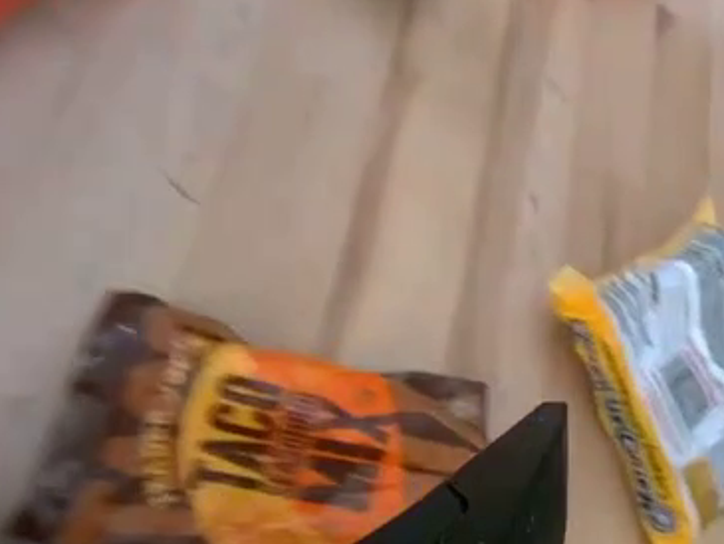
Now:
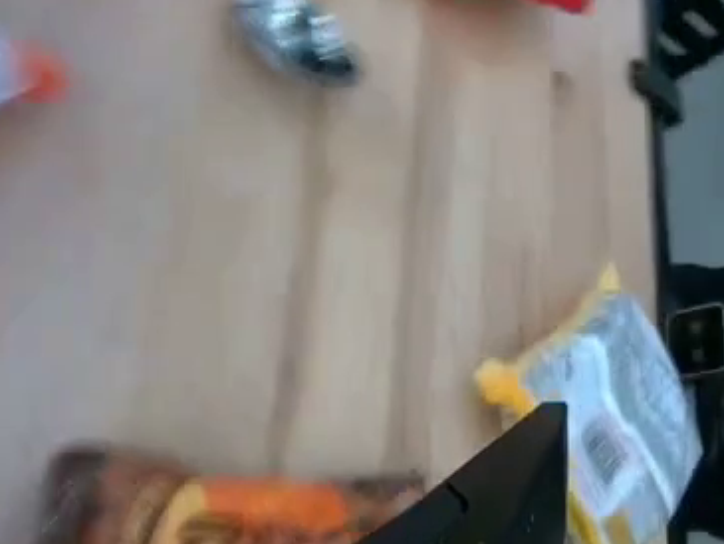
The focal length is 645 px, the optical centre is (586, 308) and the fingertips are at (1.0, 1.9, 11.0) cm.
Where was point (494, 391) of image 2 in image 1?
[571, 306]
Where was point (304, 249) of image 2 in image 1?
[380, 137]
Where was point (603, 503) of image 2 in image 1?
[686, 451]
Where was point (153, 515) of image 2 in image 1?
[192, 368]
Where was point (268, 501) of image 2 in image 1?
[315, 377]
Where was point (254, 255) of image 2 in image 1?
[329, 136]
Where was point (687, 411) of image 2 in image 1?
out of view
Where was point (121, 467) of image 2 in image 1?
[168, 317]
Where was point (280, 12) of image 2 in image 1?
out of view
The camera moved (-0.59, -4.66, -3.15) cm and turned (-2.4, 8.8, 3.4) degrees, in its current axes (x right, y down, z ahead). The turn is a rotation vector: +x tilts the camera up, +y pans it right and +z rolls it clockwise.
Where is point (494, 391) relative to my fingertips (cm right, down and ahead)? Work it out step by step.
Match in image 1: (571, 306)
Lens distortion: small
Corrected for the turn = (571, 306) rotated by (2.4, -8.8, -3.4) degrees = (470, 283)
Shift in y = 283 - 391 = -108 px
Pixels from centre = 283 - 308 = -25 px
Depth = (focal length * move down - pixels from centre * move ahead) / shift = (645 * (-4.66) - (-25) * (-3.15)) / (-108) = (-3005.7 - 78.75) / (-108) = -3084.45 / (-108) = 28.6 cm
Right of the camera = (x - centre x) * depth / focal length = (494 - 586) * 28.6 / 645 = -4.1 cm
Down from the camera = (y - centre y) * depth / focal length = (391 - 308) * 28.6 / 645 = 3.7 cm
From the fingertips = (right, down, depth) - fingertips = (-4.1, 3.7, 28.6) - (1.0, 1.9, 11.0) = (-5.1, 1.8, 17.6) cm
Between the fingers? no
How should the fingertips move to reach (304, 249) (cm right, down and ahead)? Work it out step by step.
Match in image 1: (380, 137)
Lens distortion: small
Corrected for the turn = (380, 137) rotated by (2.4, -8.8, -3.4) degrees = (249, 112)
Shift in y = 112 - 249 = -137 px
Pixels from centre = 112 - 308 = -196 px
Depth = (focal length * move down - pixels from centre * move ahead) / shift = (645 * (-4.66) - (-196) * (-3.15)) / (-137) = (-3005.7 - 617.4) / (-137) = -3623.1 / (-137) = 26.4 cm
Right of the camera = (x - centre x) * depth / focal length = (304 - 586) * 26.4 / 645 = -11.5 cm
Down from the camera = (y - centre y) * depth / focal length = (249 - 308) * 26.4 / 645 = -2.4 cm
From the fingertips = (right, down, depth) - fingertips = (-11.5, -2.4, 26.4) - (1.0, 1.9, 11.0) = (-12.5, -4.3, 15.4) cm
Between the fingers? no
